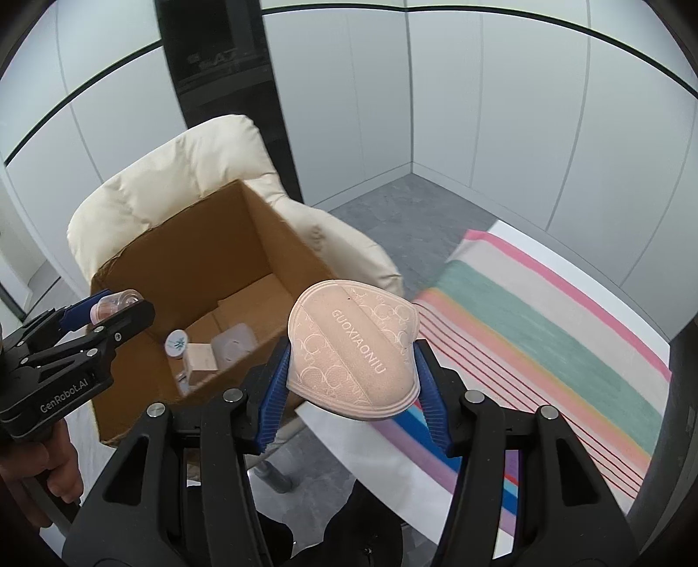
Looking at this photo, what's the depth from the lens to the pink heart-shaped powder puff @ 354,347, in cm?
11.1 cm
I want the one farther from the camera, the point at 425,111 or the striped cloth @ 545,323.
the point at 425,111
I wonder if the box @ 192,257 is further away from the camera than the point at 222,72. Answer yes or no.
no
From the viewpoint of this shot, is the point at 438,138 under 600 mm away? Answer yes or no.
no
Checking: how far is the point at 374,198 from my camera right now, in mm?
1421 mm
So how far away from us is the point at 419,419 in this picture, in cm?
28.9 cm
